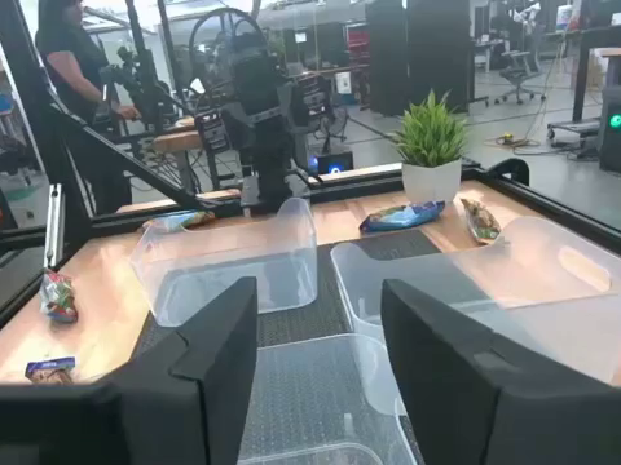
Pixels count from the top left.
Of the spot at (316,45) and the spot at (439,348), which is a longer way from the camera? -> the spot at (316,45)
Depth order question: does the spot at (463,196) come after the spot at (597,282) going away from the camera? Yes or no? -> yes
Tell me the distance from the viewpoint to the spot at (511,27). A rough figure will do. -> about 481 cm
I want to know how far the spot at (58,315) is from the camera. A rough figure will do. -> about 47 cm
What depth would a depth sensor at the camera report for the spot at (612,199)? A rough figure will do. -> about 284 cm
